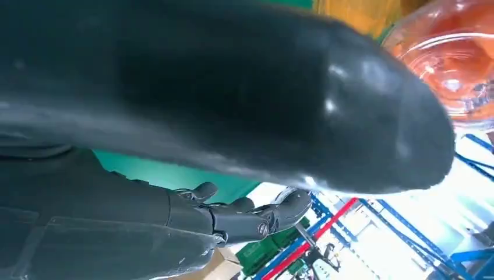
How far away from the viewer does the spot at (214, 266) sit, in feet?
Approximately 2.4 feet
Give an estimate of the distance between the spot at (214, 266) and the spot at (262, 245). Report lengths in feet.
Approximately 5.5 feet
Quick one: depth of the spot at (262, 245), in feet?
Approximately 7.4 feet
